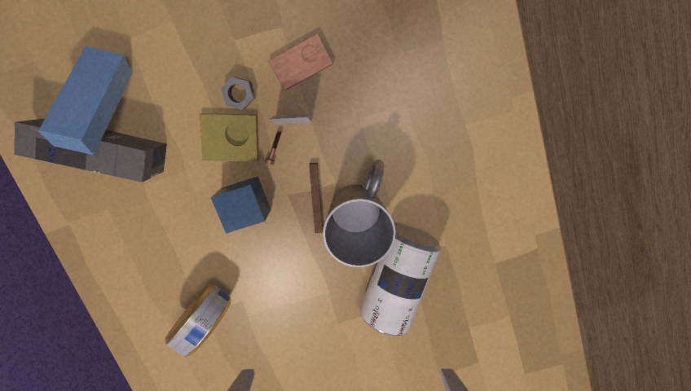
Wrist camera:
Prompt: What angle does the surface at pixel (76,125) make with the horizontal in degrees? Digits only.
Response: 38

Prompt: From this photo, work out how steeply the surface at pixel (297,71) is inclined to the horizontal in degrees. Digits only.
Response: 0

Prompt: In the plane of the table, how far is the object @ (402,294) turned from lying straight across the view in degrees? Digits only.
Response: 73

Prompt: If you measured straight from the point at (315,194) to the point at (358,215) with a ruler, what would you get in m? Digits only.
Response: 0.060

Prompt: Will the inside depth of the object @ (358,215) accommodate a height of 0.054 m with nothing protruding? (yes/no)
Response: yes

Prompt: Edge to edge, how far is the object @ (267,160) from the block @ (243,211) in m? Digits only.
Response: 0.022

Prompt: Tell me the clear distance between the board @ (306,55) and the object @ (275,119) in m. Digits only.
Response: 0.028

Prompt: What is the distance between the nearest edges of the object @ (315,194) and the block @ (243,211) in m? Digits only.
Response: 0.053

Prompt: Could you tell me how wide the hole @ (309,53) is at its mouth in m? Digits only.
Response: 0.018

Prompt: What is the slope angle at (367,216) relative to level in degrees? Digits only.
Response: 0

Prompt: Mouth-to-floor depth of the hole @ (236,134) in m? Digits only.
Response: 0.007

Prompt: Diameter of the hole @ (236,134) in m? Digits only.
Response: 0.027

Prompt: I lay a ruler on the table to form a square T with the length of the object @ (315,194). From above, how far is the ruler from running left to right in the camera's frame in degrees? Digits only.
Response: 1

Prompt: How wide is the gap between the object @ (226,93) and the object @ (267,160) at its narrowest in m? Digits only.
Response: 0.043

